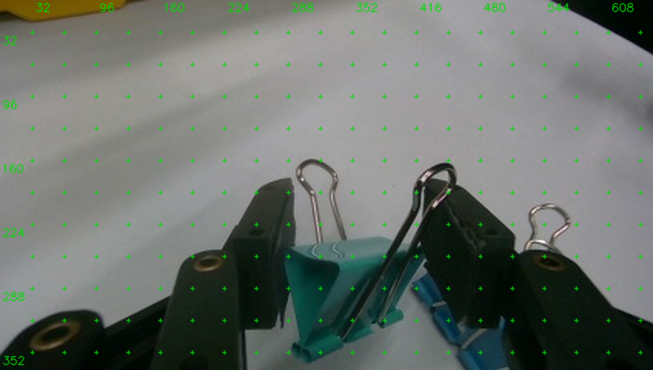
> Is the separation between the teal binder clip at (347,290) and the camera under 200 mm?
yep
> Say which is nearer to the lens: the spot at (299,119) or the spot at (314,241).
the spot at (314,241)
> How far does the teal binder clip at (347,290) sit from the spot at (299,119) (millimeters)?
132 mm
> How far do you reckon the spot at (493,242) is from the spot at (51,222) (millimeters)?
155 mm
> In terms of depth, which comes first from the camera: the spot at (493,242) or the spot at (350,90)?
the spot at (493,242)
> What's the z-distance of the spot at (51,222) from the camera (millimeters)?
130 mm
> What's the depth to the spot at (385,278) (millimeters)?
91 mm
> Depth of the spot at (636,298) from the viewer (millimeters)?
175 mm
